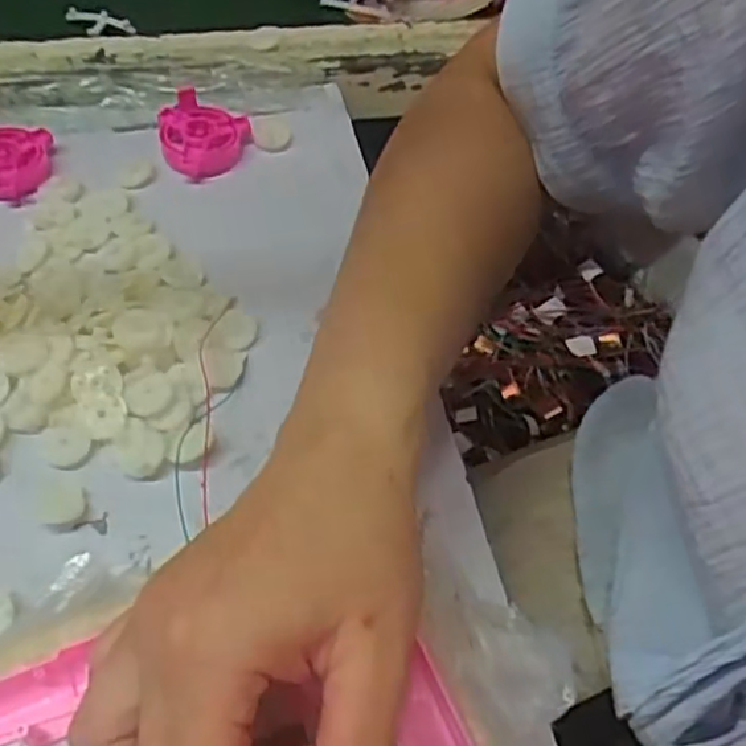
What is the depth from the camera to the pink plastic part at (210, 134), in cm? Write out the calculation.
Edge pixels: (158, 115), (240, 160)
Actual span across the view ≈ 5.7 cm
Span in pixels = √((240 − 158)² + (160 − 115)²) = 94 px
Focal length ≈ 820 px
Distance from the camera = focal length × actual span / span in pixels = 820 × 5.7 / 94 = 49.7 cm
